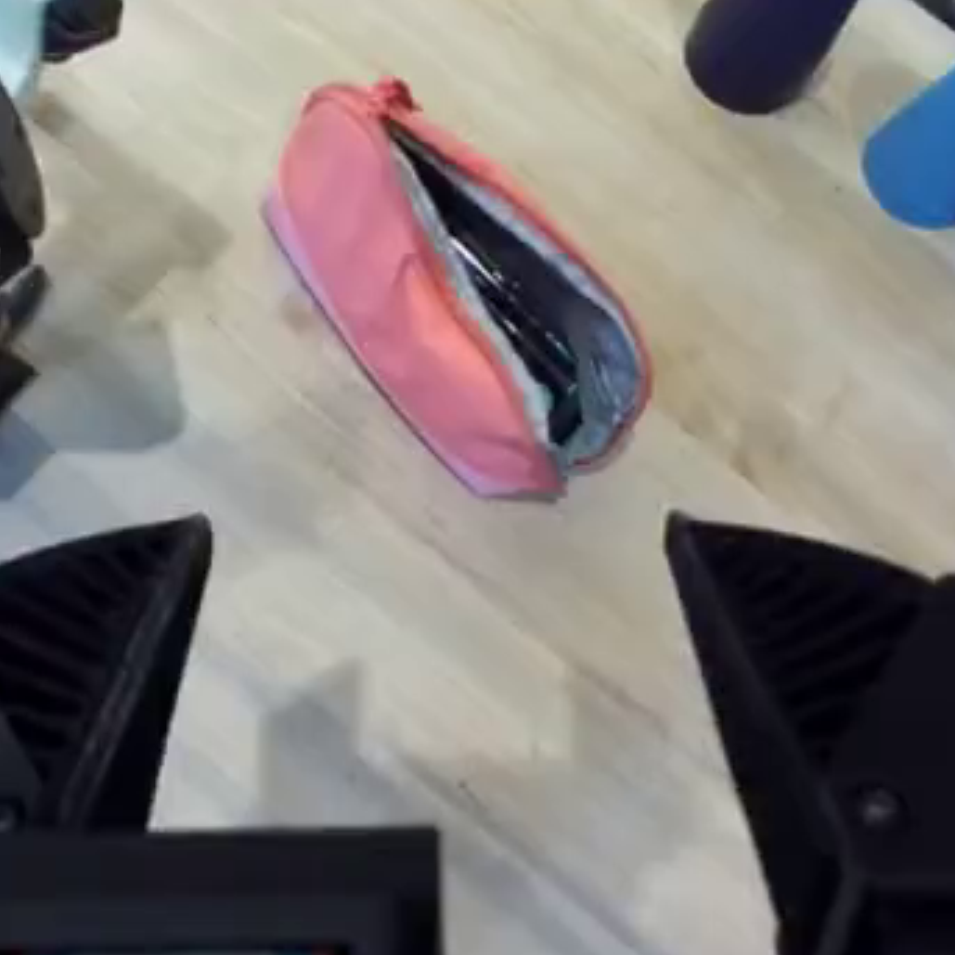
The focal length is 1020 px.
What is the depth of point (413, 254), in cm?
47.7
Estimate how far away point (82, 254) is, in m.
0.537
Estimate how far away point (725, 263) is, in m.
0.571
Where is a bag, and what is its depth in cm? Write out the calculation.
Pixel: (471, 307)
Edge pixels: (304, 109), (598, 462)
Size in pixels = sqrt((598 - 304)^2 + (462 - 109)^2) = 459 px
Physical size: about 22.5 cm
Distance = focal length * physical size / size in pixels = 1020 * 22.5 / 459 = 50.0 cm
